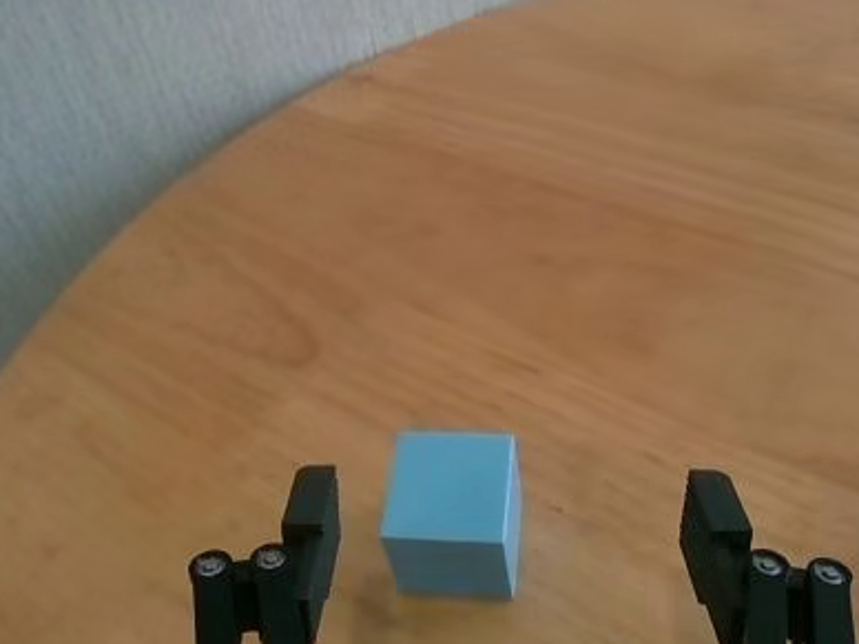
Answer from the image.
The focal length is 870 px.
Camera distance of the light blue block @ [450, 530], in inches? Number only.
7.9
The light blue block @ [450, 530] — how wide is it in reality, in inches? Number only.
1.2
